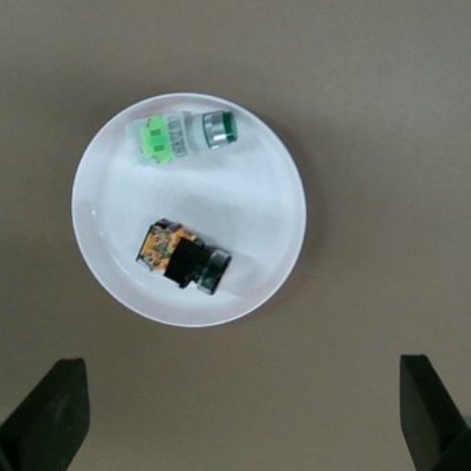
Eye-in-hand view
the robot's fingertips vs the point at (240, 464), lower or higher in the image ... higher
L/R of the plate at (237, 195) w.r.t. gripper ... left
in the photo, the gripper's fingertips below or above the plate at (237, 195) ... below
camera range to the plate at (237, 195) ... 42.1 cm
